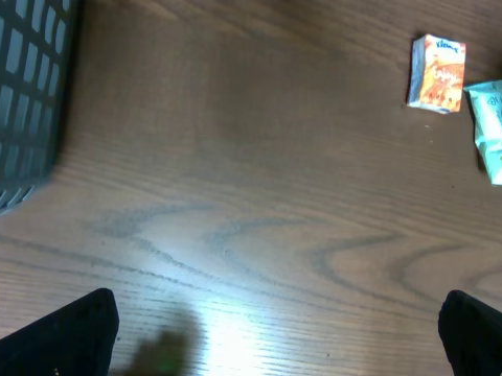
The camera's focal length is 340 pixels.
width of the orange box (inches)	2
depth reading for the orange box (inches)	14
the orange box maximum length (inches)	3
